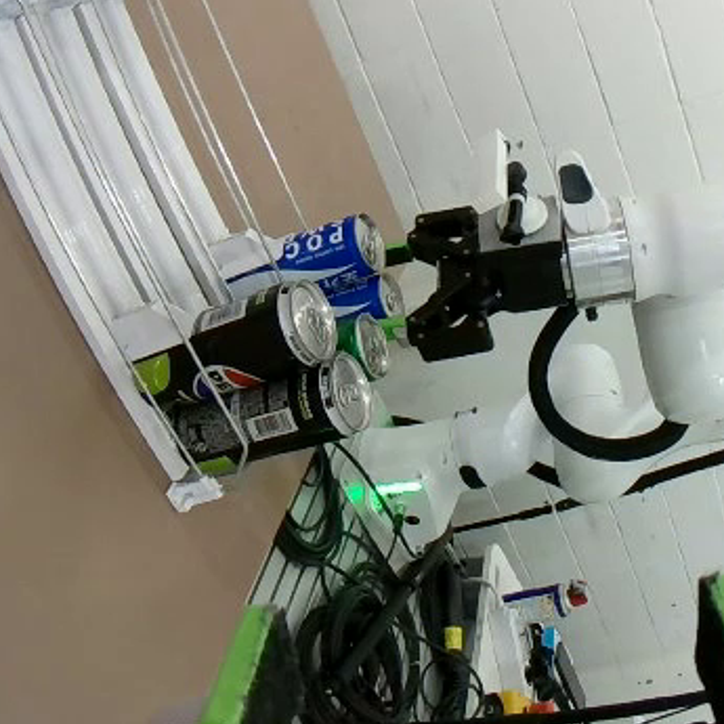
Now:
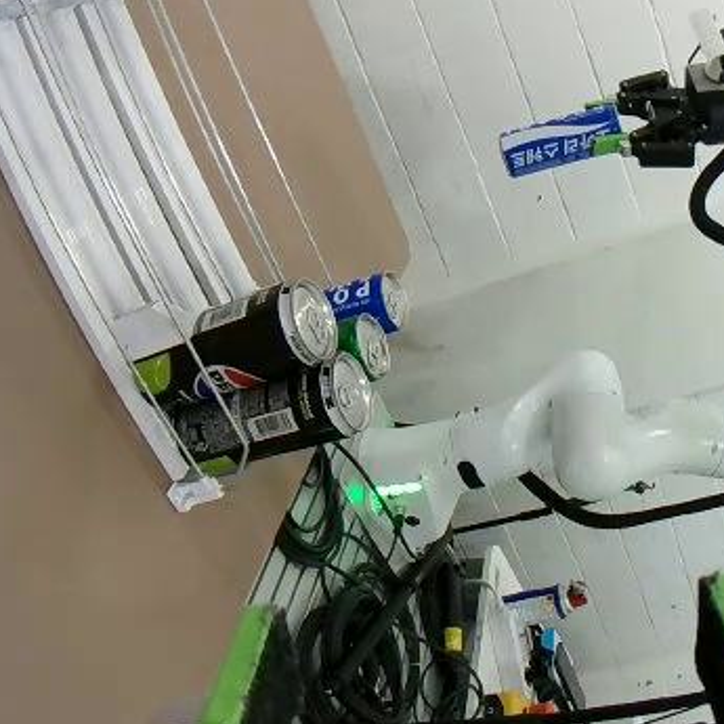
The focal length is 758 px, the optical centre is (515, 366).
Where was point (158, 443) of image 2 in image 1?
[157, 444]
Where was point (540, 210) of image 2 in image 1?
hidden
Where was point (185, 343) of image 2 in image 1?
[184, 343]
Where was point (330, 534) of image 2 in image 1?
[330, 533]
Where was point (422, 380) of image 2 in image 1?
[421, 379]
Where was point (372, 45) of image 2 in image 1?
[371, 44]
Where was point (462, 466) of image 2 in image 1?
[464, 470]
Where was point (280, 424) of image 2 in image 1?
[279, 425]
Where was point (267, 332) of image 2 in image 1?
[266, 332]
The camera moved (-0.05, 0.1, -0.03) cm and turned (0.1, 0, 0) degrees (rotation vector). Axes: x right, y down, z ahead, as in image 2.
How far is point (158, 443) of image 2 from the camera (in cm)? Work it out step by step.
Match in image 1: (157, 444)
Lens distortion: too large to triangulate
Estimated depth ≈ 48.5 cm
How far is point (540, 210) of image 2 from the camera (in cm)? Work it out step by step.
Match in image 1: hidden, so can't triangulate
Estimated depth ≈ 202.6 cm
